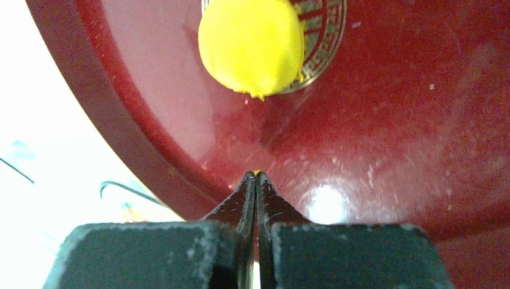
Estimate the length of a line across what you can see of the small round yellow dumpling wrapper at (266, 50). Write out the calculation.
Actual size: about 5.1 cm
Opposite edges: (199, 50), (304, 50)
Size in the image = 304 - 199 = 105 px
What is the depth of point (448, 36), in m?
0.090
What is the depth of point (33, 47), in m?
0.224
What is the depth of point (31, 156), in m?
0.371
